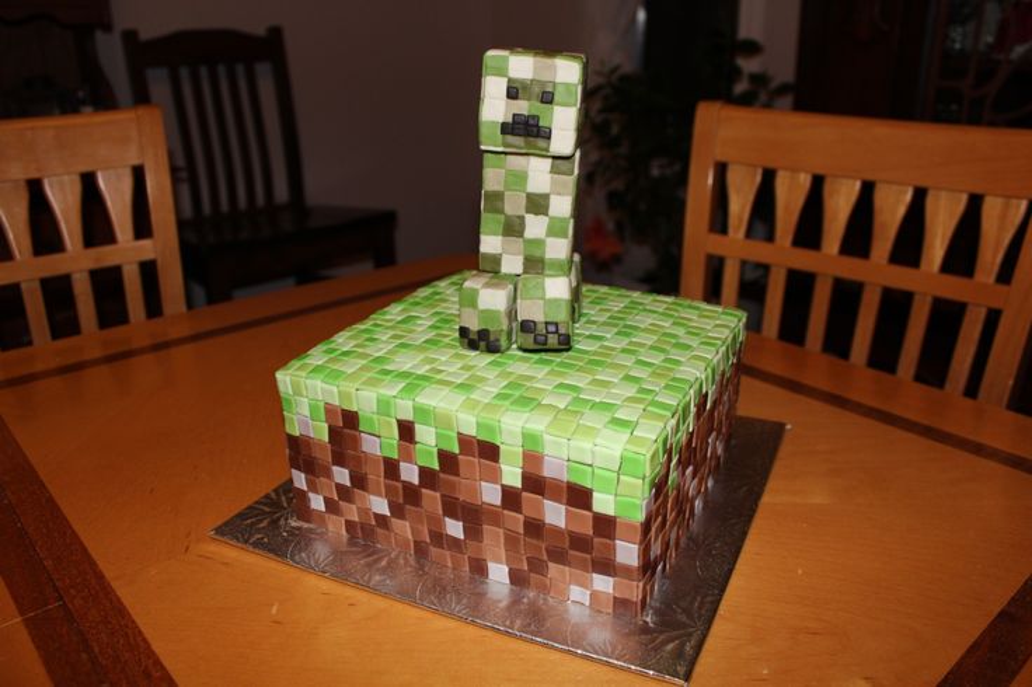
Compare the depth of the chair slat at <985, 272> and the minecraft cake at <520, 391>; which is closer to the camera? The minecraft cake
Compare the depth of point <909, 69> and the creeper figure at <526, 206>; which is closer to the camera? The creeper figure at <526, 206>
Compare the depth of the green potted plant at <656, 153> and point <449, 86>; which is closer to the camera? The green potted plant at <656, 153>
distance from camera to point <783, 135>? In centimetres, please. Approx. 135.3 centimetres
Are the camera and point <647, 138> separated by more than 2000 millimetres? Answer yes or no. Yes
